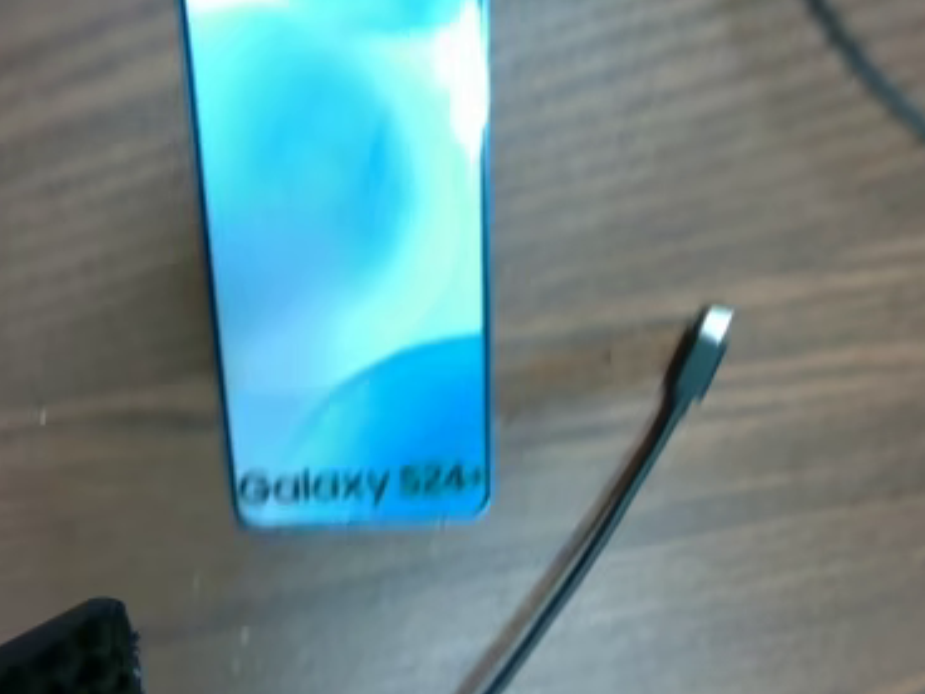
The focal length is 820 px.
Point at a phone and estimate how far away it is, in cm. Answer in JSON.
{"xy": [338, 49], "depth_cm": 20.4}
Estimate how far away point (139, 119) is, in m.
0.210
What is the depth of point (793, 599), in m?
0.282
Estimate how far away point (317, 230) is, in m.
0.216
